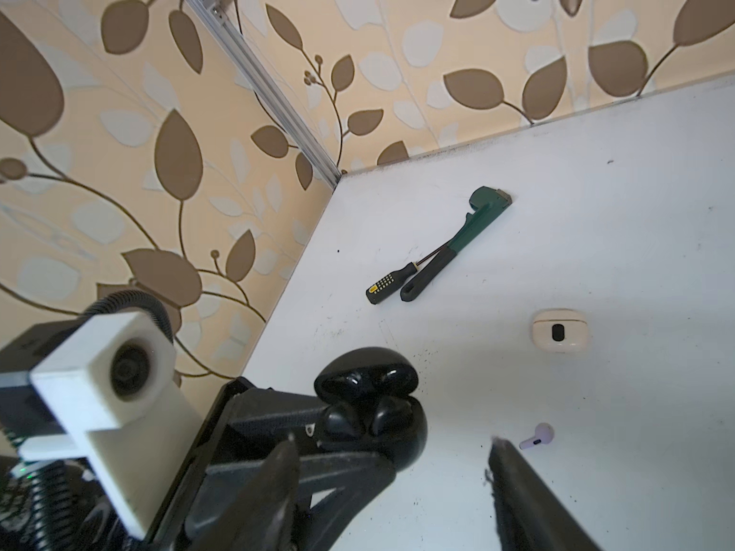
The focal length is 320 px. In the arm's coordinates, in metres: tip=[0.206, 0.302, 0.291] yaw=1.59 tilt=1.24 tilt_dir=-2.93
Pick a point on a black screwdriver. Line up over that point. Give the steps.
Black screwdriver: pixel (390, 284)
Spot straight below the gripper: (548, 534)
Error right in the image: about -0.140 m
Error up in the image: about 0.304 m
Image right, in the arm's axes = (cos(yaw), sin(yaw)) = (cos(1.59), sin(1.59)) = (-0.019, 1.000)
Image up, in the arm's axes = (-sin(yaw), cos(yaw)) = (-1.000, -0.019)
Move = error right * image right + error up * image up = -0.140 * (-0.019, 1.000) + 0.304 * (-1.000, -0.019) = (-0.301, -0.146) m
Target = tip + move = (0.206, 0.302) + (-0.301, -0.146) = (-0.095, 0.156) m
Length of the move = sqrt((-0.301)^2 + (-0.146)^2) = 0.335 m
Lined up before the move (within 0.02 m)? 0.335 >= 0.02, so no
